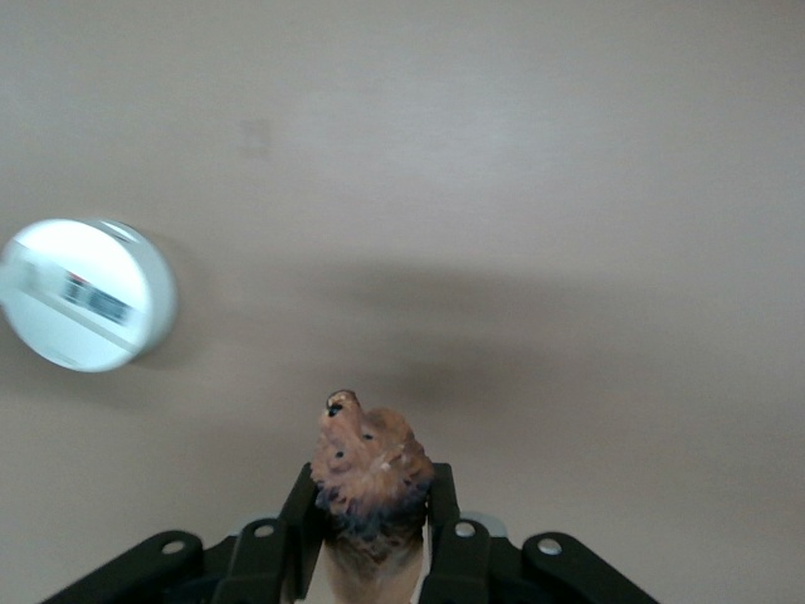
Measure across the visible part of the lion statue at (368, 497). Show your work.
Physical size ≈ 3.0 cm
Endpoints: (317, 497), (428, 497)
Size in pixels = 428 - 317 = 111 px
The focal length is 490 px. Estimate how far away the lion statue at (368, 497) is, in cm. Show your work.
Distance = focal length · physical size / size in pixels = 490 · 3.0 / 111 = 13.2 cm
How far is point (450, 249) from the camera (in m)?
0.37
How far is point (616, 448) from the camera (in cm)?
40.0
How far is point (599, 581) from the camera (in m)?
0.10
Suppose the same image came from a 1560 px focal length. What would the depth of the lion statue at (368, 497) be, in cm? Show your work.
Distance = focal length · physical size / size in pixels = 1560 · 3.0 / 111 = 42.2 cm
